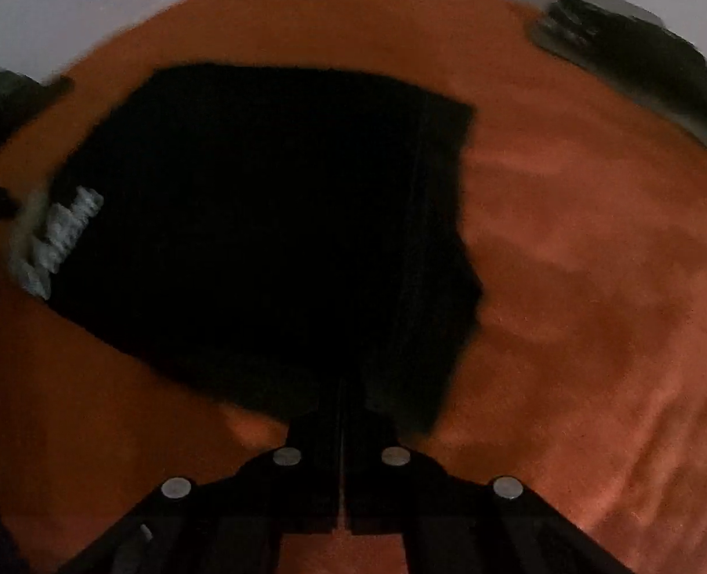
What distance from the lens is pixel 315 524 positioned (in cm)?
6.8

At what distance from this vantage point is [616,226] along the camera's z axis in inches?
8.02

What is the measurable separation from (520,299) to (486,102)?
190 millimetres

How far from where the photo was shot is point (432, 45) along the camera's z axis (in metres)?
0.338

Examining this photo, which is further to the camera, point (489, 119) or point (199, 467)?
point (489, 119)

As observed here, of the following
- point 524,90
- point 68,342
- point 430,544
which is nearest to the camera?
point 430,544

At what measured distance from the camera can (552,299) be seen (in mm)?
191

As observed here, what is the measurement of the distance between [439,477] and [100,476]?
22.4 centimetres

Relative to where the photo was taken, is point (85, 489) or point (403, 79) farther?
point (403, 79)

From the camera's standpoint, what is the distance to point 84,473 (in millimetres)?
166

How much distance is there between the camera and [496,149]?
0.242m

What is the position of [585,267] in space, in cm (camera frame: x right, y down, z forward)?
(14.9, -1.3, 19.3)

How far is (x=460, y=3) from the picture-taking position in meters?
0.435

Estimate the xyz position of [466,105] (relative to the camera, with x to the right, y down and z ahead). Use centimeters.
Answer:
(9.8, -15.7, 26.8)

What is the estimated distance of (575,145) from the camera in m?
0.244

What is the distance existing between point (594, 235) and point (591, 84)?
254 mm

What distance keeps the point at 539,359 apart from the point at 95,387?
0.289m

